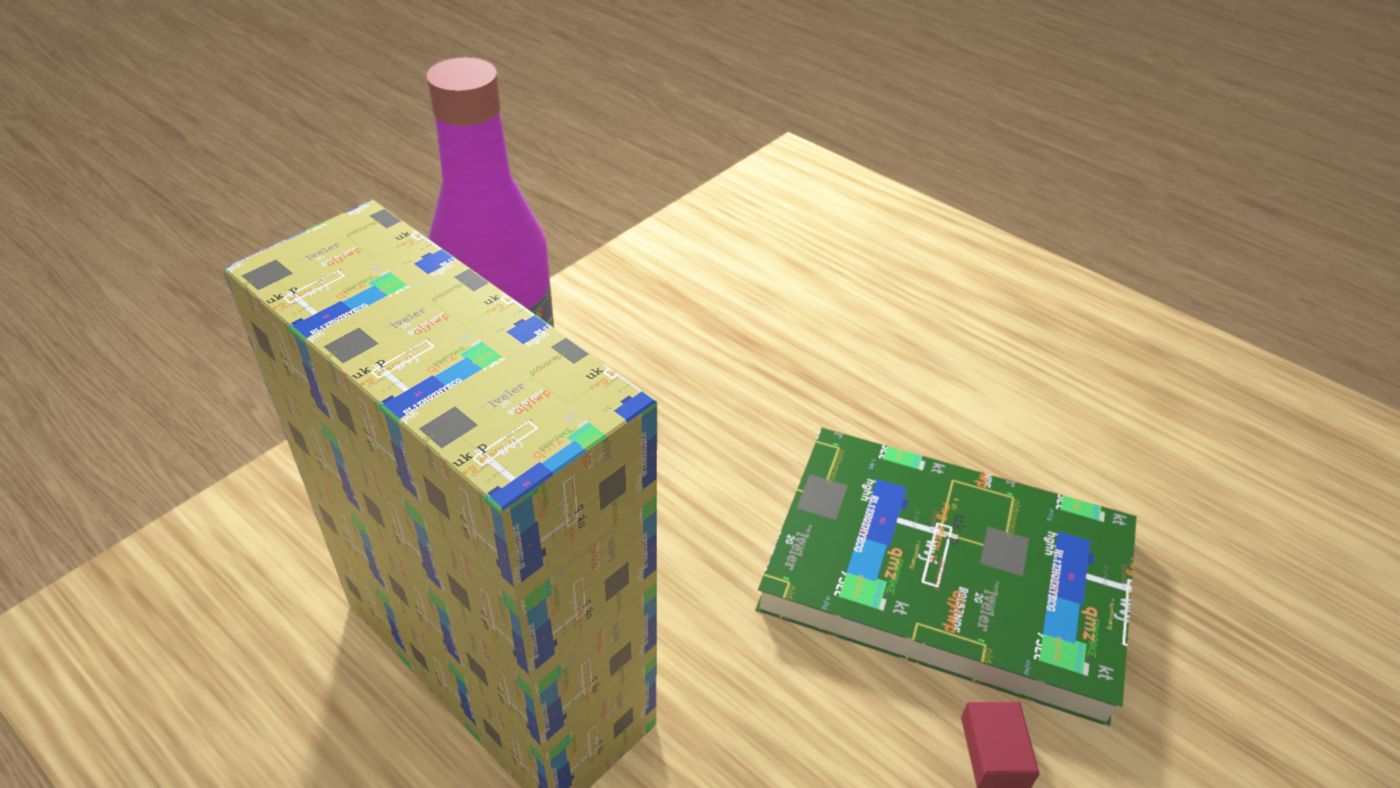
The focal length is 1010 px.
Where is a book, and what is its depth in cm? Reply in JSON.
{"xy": [958, 573], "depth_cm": 52.0}
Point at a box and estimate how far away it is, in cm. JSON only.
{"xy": [469, 487], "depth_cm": 29.9}
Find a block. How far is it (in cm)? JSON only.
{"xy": [999, 745], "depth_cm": 45.7}
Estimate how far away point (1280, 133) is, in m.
2.460
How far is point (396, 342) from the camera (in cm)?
33.9
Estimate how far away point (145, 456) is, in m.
1.616
